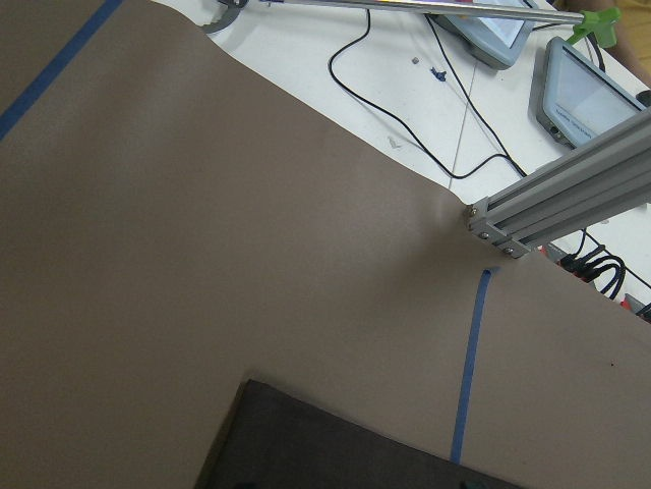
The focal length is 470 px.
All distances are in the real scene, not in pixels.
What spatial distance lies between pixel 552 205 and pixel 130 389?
1.160 ft

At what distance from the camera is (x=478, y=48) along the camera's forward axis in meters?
0.74

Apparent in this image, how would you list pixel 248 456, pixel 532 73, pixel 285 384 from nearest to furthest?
1. pixel 248 456
2. pixel 285 384
3. pixel 532 73

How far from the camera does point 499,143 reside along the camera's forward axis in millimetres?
720

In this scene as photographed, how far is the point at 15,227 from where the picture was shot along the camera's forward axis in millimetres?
290

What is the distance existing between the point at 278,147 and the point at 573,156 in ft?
0.78

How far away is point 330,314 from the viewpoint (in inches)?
14.52

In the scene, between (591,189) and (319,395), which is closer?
(319,395)

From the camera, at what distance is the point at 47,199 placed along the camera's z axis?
0.30 metres

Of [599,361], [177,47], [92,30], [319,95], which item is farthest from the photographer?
[319,95]

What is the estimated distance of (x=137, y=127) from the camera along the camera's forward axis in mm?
348

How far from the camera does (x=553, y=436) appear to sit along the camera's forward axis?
431mm

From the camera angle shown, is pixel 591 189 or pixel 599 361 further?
pixel 599 361

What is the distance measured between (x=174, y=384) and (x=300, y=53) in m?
0.45

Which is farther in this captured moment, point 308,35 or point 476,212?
point 308,35

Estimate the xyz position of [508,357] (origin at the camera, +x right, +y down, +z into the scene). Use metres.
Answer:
(0.168, 0.102, 0.438)

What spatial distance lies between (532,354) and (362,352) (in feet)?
0.62

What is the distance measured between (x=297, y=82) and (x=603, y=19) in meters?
0.59

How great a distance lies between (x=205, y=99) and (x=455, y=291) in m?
0.27

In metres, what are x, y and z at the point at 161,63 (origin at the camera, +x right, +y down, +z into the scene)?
(-0.130, -0.145, 0.375)

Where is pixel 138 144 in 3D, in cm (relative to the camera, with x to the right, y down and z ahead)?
(-13.6, -7.5, 34.4)

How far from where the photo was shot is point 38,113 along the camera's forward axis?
0.32 metres

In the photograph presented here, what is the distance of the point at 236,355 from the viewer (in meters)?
0.33
